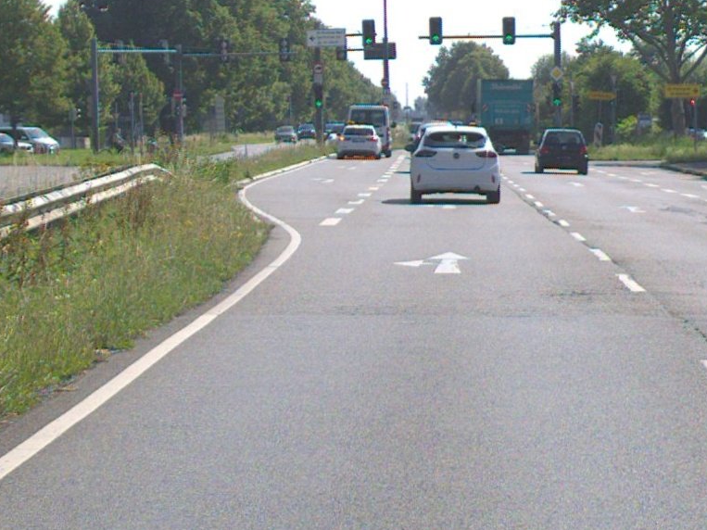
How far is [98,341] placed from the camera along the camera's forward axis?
64.7 feet

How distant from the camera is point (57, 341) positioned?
789 inches

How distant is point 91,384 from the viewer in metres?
18.6

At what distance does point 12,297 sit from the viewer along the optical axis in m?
21.2
